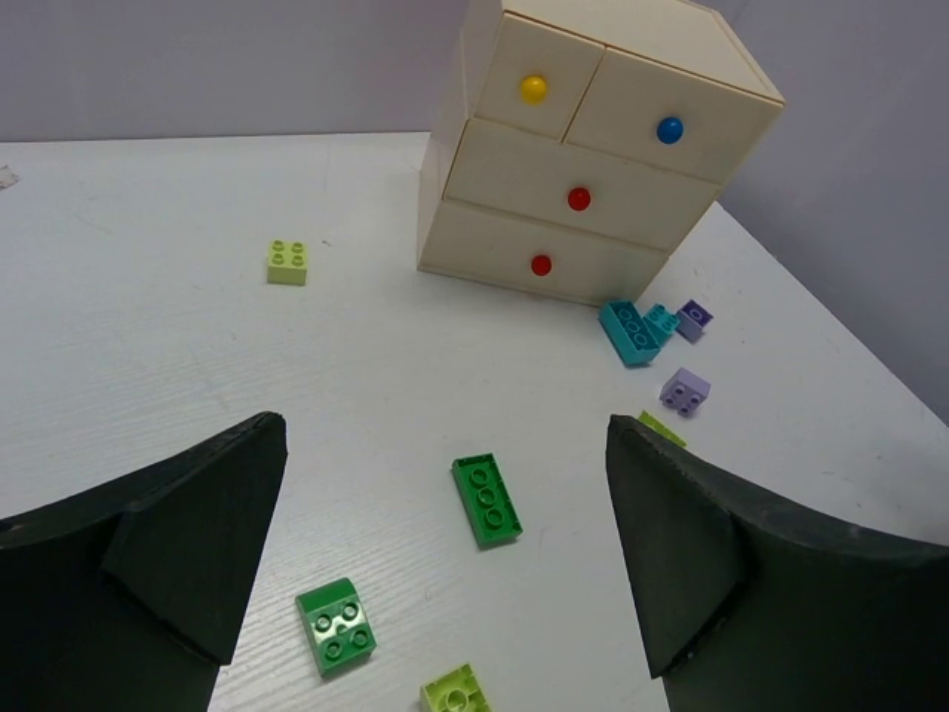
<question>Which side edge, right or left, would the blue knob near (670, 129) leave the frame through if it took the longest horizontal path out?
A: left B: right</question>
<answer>A: left</answer>
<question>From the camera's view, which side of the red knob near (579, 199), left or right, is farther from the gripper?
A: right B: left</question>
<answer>A: right</answer>
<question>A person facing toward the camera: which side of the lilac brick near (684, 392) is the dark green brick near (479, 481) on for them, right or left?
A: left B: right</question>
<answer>B: right</answer>
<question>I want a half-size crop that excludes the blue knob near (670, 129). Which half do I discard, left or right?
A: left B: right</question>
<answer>B: right</answer>
